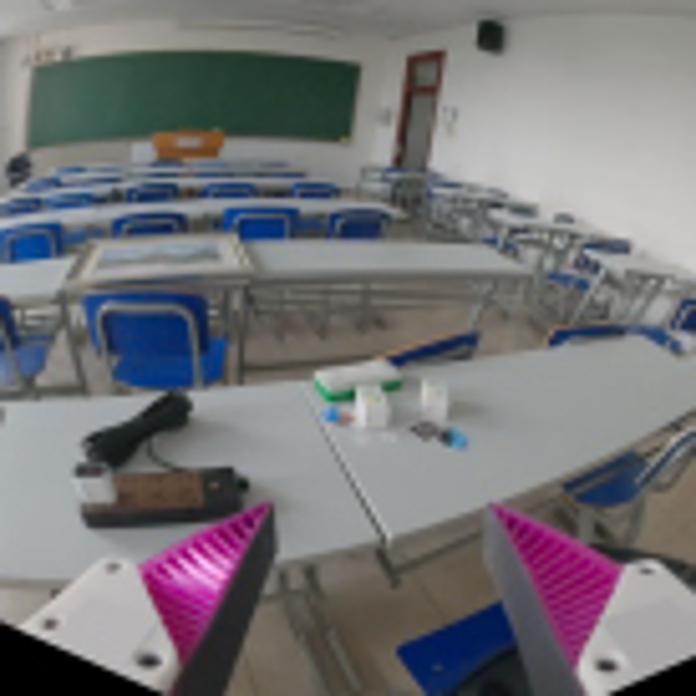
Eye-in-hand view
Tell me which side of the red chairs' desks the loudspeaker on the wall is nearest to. The chairs are blue, not red, and the dark speaker-like box is high on the right-hand wall.
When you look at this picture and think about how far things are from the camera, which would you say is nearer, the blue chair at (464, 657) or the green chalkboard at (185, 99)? The blue chair.
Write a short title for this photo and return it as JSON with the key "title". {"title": "Robot Gripper in a Classroom"}
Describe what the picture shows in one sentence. A gripper with pink ribbed fingers points toward classroom desks holding a power strip with a coiled black cable and some small items, with rows of chairs and a chalkboard beyond.
